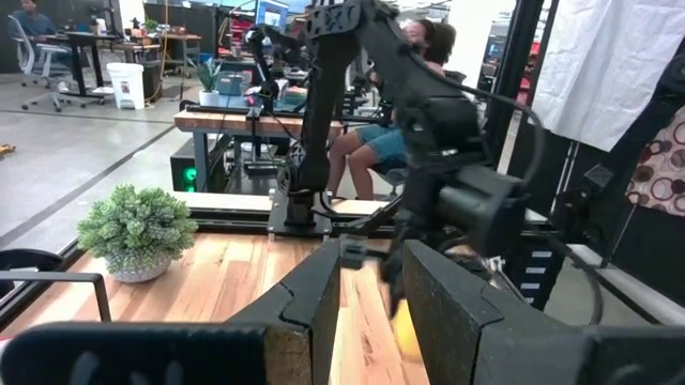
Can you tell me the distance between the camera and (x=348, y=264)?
398 millimetres

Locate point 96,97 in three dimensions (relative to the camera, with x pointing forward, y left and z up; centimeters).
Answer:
(516.7, 373.7, 147.1)

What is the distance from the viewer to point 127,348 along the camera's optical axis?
0.113 ft

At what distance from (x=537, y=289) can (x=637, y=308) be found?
6.135 feet

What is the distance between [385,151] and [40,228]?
7.561 feet

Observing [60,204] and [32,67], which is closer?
[60,204]

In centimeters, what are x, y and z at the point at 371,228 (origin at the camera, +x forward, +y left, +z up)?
(72.6, -5.6, -6.9)

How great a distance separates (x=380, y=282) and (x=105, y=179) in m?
3.287

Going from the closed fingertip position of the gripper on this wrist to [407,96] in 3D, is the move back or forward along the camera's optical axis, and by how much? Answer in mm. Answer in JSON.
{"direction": "forward", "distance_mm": 246}

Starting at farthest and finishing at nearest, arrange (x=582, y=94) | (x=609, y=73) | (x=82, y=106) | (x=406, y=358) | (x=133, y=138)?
(x=82, y=106) > (x=133, y=138) > (x=582, y=94) > (x=609, y=73) > (x=406, y=358)

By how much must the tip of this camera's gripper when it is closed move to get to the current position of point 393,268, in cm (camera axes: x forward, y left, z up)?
(28.8, -4.5, -6.5)

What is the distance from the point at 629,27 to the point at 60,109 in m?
6.487

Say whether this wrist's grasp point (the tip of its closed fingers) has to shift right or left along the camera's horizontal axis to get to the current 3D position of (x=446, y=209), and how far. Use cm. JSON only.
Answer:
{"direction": "right", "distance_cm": 8.8}

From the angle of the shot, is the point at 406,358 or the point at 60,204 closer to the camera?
the point at 406,358

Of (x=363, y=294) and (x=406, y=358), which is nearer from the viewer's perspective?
(x=406, y=358)

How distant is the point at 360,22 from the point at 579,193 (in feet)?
1.986

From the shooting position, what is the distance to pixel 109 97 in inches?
203.50

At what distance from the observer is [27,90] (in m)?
5.035

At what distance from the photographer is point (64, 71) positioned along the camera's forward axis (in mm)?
4840

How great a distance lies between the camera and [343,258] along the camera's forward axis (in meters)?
0.394

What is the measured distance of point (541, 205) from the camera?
294.8cm

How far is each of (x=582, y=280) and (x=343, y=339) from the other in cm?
245.5

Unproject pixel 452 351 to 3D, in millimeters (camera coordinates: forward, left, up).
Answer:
(71, -22, -32)

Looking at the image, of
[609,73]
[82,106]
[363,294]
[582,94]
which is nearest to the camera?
[363,294]

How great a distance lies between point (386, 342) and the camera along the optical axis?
471 mm

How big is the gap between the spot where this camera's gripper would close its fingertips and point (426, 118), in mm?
253

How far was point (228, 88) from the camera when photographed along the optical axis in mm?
2005
